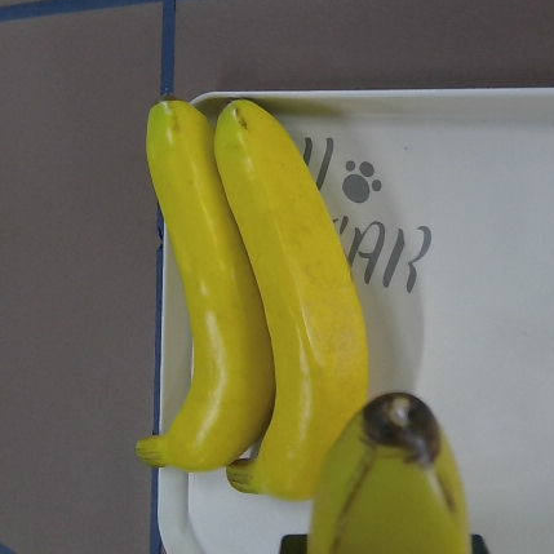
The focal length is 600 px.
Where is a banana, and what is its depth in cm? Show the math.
Location: (317, 324)
Endpoints: (287, 133), (300, 499)
Span in the image = √((300 − 287)² + (499 − 133)²) = 366 px
Physical span ≈ 16.6 cm
Distance from the camera = focal length × physical span ÷ span in the image = 600 × 16.6 ÷ 366 = 27.2 cm
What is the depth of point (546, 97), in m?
0.22
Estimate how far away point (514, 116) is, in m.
0.23
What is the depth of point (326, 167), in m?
0.28
